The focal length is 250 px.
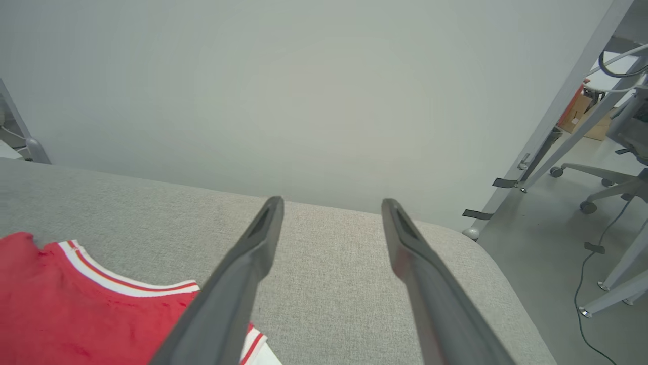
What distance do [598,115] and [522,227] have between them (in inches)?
25.67

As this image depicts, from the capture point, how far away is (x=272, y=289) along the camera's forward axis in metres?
0.25

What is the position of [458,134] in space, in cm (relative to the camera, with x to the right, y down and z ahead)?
(24.6, -8.5, 44.8)

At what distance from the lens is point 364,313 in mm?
246

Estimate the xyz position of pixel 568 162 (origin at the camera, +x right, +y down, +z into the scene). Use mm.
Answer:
(1485, -109, 1446)

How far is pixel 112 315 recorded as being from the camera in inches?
7.93

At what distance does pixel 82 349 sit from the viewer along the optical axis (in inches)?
6.95

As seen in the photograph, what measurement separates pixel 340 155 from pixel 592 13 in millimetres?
430

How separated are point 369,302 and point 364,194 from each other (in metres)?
0.31

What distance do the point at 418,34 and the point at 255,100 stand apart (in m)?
0.29

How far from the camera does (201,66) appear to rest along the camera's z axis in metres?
0.43

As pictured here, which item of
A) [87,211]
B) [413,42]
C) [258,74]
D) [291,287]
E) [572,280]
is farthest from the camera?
[572,280]

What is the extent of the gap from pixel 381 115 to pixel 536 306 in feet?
2.75

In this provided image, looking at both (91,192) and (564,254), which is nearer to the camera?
(91,192)

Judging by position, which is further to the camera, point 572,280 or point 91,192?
point 572,280

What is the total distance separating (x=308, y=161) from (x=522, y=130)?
39.6 cm

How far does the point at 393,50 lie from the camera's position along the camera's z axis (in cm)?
38.4

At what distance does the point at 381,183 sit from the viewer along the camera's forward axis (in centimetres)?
52.3

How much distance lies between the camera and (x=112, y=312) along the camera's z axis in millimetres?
203

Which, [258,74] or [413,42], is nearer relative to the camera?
[413,42]

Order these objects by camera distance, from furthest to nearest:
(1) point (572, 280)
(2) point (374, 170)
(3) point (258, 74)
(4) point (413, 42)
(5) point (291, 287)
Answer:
(1) point (572, 280), (2) point (374, 170), (3) point (258, 74), (4) point (413, 42), (5) point (291, 287)

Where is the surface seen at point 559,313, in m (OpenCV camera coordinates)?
(0.749, 0.420, 0.750)

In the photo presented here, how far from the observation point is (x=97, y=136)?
0.55m
